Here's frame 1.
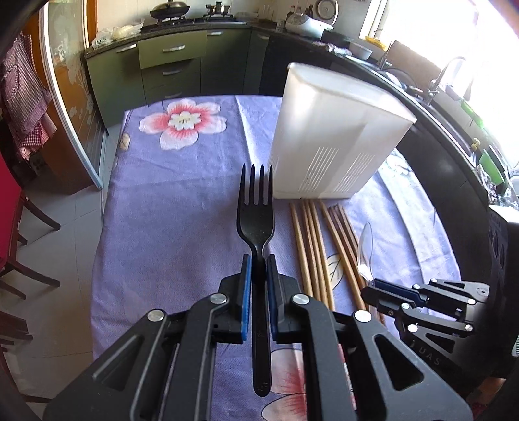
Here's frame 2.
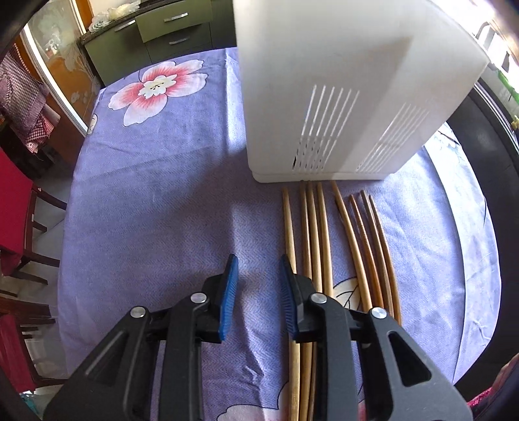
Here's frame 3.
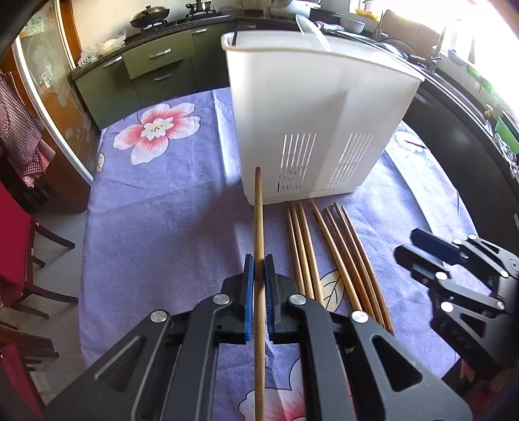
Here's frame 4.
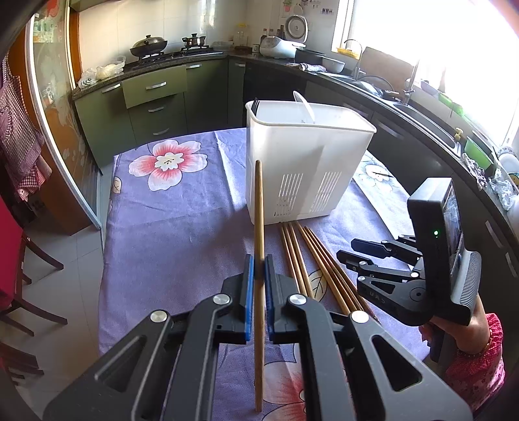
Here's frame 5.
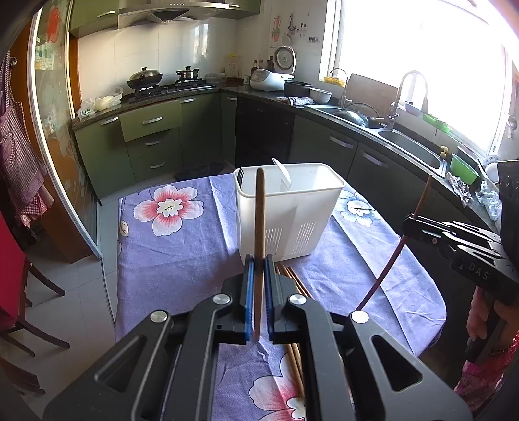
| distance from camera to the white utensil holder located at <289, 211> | 9.8 inches |
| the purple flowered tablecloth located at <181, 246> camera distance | 13.8 inches |
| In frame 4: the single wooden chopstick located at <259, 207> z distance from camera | 5.6 inches |
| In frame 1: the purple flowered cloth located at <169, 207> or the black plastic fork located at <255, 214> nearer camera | the black plastic fork |
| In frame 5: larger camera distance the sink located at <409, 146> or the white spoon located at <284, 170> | the sink |
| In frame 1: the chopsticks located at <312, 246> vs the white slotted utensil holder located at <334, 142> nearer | the white slotted utensil holder |
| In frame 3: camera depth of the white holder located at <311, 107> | 4.2 inches |
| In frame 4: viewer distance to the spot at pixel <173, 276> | 8.8 inches |
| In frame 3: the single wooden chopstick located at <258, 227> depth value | 5.2 inches |
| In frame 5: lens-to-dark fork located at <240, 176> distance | 9.7 inches |
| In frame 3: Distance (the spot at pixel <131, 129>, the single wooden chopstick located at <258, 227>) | 13.0 inches |
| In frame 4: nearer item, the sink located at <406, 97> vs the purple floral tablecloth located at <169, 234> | the purple floral tablecloth |
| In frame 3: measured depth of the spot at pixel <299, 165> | 6.2 inches |
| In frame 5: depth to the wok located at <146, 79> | 45.4 inches |
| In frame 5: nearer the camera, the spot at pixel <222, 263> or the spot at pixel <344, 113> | the spot at pixel <222, 263> |
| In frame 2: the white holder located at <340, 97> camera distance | 3.0 inches |
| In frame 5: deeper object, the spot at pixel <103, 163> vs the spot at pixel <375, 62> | the spot at pixel <103, 163> |
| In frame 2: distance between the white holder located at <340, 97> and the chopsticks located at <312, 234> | 3.8 inches |
